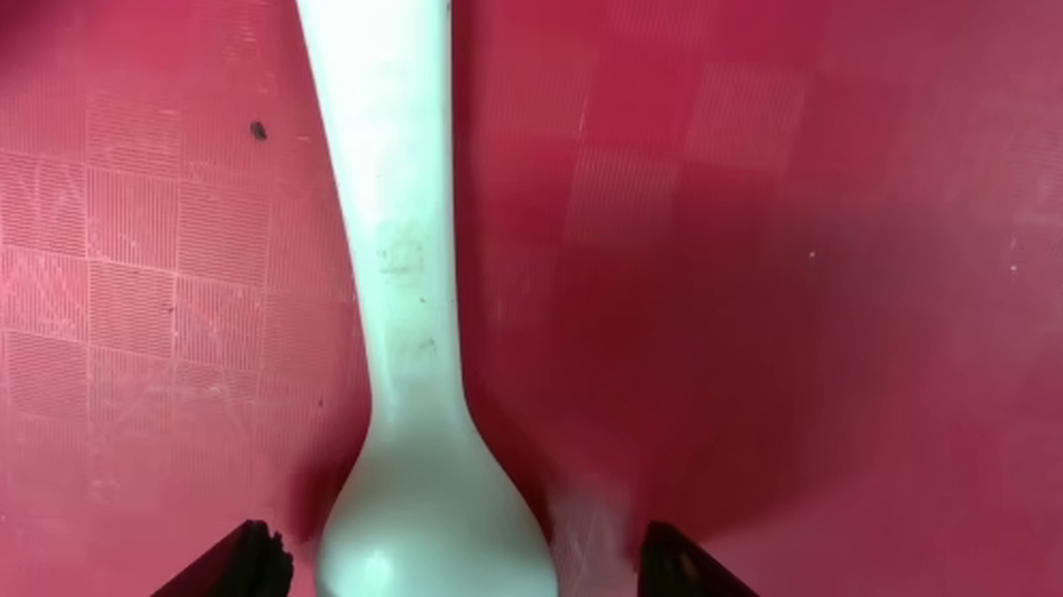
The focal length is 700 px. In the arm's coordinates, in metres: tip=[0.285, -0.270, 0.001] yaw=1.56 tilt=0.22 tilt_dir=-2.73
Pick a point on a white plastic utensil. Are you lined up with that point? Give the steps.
White plastic utensil: at (435, 578)
Spot straight below the gripper: (456, 557)
Offset right in the picture ≈ -0.002 m
Offset up in the picture ≈ 0.000 m
Picture right, in the arm's axes = (cos(yaw), sin(yaw)) = (cos(1.56), sin(1.56)) = (0.011, 1.000)
Picture up, in the arm's axes = (-sin(yaw), cos(yaw)) = (-1.000, 0.011)
Move = offset right × picture right + offset up × picture up = -0.002 × (0.011, 1.000) + 0.000 × (-1.000, 0.011) = (0.000, -0.002) m
New position = tip + move = (0.285, -0.270) + (0.000, -0.002) = (0.285, -0.272) m
Distance to move = √(0.000² + (-0.002)²) = 0.002 m
Lined up (within 0.02 m)? 0.002 < 0.02, so yes
